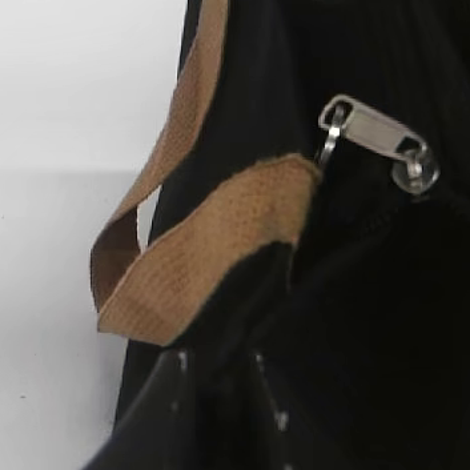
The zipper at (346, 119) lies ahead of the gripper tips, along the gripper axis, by 37 millimeters.
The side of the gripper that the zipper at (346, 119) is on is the right.
